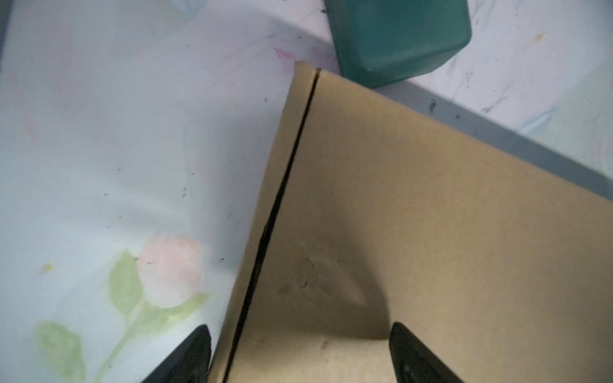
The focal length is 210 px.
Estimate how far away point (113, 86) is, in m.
0.12
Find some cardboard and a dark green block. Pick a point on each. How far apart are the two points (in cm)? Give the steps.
Cardboard: at (448, 232), depth ~ 9.9 cm
Dark green block: at (397, 39), depth ~ 11.5 cm
Gap across the image ~ 9.6 cm
Depth gap = 11.5 - 9.9 = 1.6 cm
Distance = sqrt(gap across the image**2 + depth gap**2) = sqrt(9.6**2 + 1.6**2) = 9.7 cm
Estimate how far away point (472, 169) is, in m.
0.10
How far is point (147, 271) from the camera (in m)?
0.14
